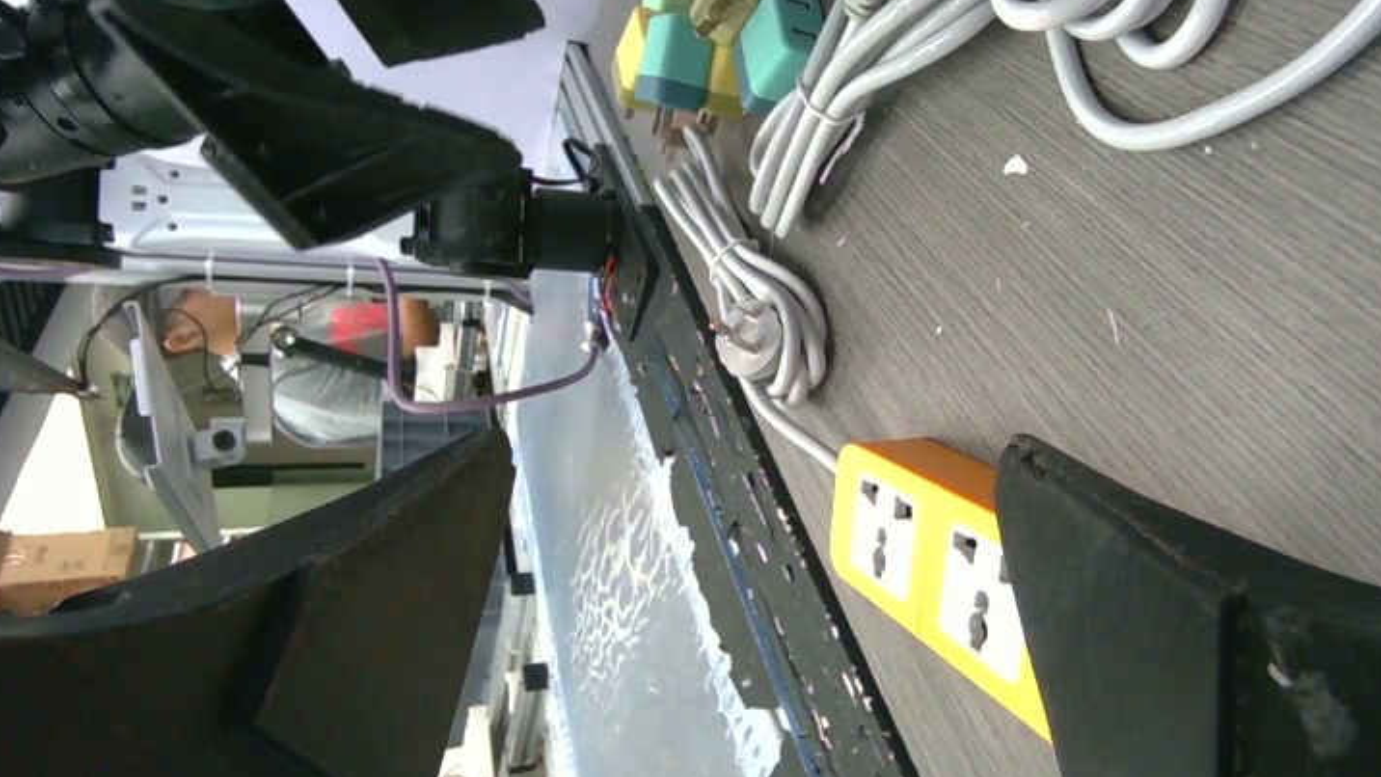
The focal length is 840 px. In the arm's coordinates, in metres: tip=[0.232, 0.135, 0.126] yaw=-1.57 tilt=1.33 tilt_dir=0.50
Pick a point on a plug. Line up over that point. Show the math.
Plug: at (747, 330)
Where the gripper would land: (1183, 455)
Gap right in the picture ~ -0.189 m
Gap up in the picture ~ 0.058 m
Picture right, in the arm's axes = (cos(yaw), sin(yaw)) = (cos(-1.57), sin(-1.57)) = (0.001, -1.000)
Picture up, in the arm's axes = (-sin(yaw), cos(yaw)) = (1.000, 0.001)
Move = gap right * picture right + gap up * picture up = -0.189 * (0.001, -1.000) + 0.058 * (1.000, 0.001) = (0.058, 0.189) m
Goal = tip + move = (0.232, 0.135) + (0.058, 0.189) = (0.290, 0.324) m
Distance to move = sqrt(0.058**2 + 0.189**2) = 0.198 m
Already lined up (within 0.02 m)? 0.198 >= 0.02, so no
